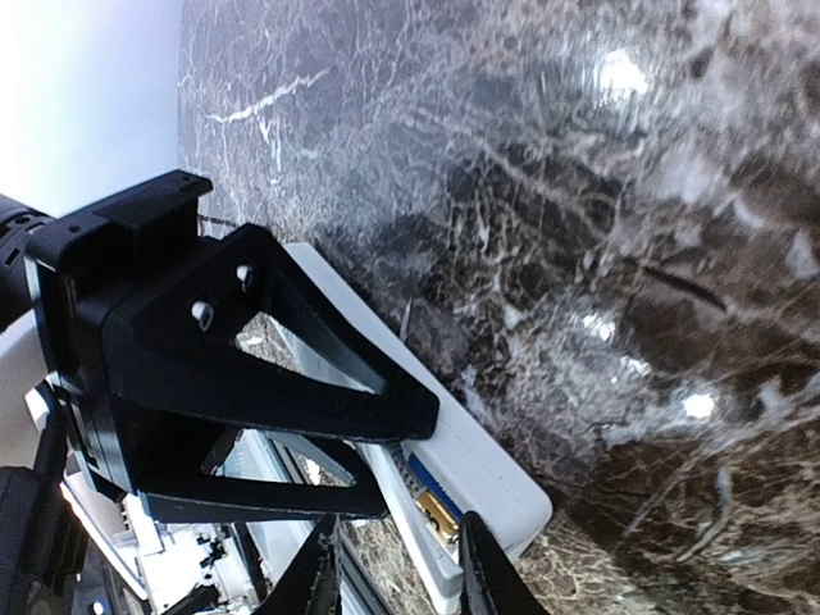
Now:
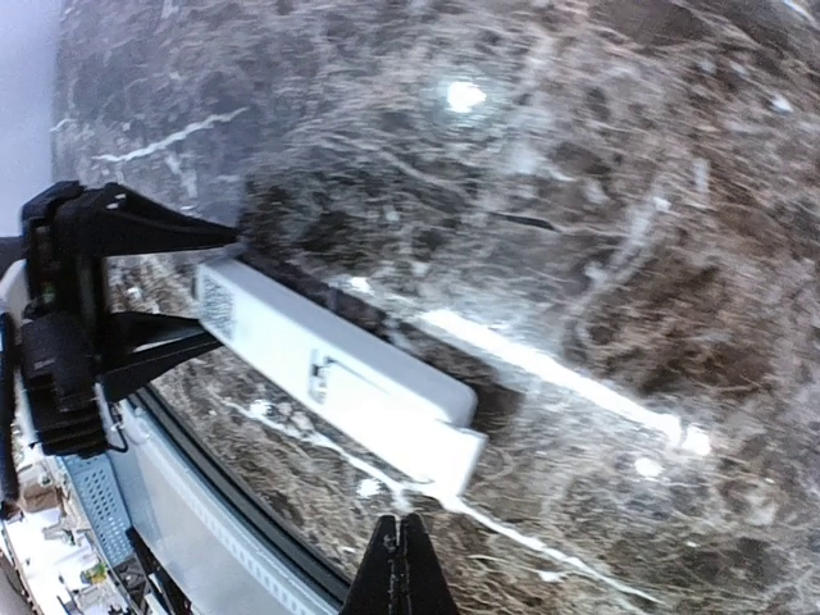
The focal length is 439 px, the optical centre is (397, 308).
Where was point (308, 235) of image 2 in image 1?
[384, 238]
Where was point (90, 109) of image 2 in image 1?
[203, 67]
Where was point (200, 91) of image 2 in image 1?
[287, 50]
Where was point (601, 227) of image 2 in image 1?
[803, 324]
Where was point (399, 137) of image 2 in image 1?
[499, 118]
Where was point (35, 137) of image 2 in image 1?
[162, 92]
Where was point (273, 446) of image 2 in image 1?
hidden
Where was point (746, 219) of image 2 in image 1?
out of view
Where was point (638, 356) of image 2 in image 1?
[792, 536]
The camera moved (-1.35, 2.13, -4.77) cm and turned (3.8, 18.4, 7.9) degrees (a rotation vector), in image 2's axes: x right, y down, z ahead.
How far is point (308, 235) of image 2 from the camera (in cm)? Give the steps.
Same point in image 1: (384, 238)
Lens distortion: small
Corrected for the turn = (384, 238) rotated by (-3.8, -18.4, -7.9) degrees = (229, 277)
Shift in x = 229 - 308 = -79 px
Pixels from centre = 229 - 397 = -168 px
Depth = (focal length · move right - pixels from centre · move ahead) / shift = (439 · (-1.35) - (-168) · (-4.77)) / (-79) = (-592.65 - 801.36) / (-79) = -1394.01 / (-79) = 17.6 cm
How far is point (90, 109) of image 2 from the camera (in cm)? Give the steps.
Same point in image 1: (203, 67)
Lens distortion: too large to triangulate
Estimated depth ≈ 33.2 cm
